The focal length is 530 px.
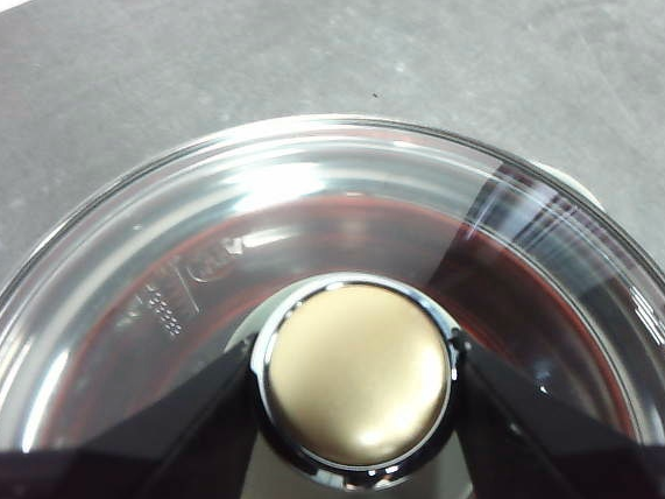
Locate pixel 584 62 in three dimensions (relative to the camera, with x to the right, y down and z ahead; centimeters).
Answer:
(22.4, -16.7, 46.2)

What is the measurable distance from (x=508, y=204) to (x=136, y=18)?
1.469ft

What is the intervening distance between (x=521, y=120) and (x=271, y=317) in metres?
0.374

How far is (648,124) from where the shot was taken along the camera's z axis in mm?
425

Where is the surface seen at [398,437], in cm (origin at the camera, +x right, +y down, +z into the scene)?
(1.3, 3.7, 10.4)

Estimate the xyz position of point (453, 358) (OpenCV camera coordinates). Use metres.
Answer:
(0.028, 0.025, 0.120)

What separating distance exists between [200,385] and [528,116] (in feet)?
1.318

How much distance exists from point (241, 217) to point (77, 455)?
131 mm

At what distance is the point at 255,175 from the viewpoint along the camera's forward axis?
0.628ft

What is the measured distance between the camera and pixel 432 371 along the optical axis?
109 millimetres

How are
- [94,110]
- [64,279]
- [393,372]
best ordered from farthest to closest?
[94,110] > [64,279] > [393,372]

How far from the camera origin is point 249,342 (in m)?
0.125

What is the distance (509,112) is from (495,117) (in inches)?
0.53

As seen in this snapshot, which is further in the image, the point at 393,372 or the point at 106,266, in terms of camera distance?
the point at 106,266

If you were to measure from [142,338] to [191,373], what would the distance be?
20 millimetres

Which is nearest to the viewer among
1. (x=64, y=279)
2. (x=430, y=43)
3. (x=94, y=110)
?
(x=64, y=279)

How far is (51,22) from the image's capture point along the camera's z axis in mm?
500

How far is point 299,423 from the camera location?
0.105m

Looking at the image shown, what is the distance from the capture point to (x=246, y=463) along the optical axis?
122 mm

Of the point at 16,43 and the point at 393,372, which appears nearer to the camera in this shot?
the point at 393,372

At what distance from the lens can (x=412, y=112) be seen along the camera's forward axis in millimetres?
434

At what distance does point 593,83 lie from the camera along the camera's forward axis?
44.9 cm

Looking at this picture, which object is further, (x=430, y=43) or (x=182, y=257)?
(x=430, y=43)
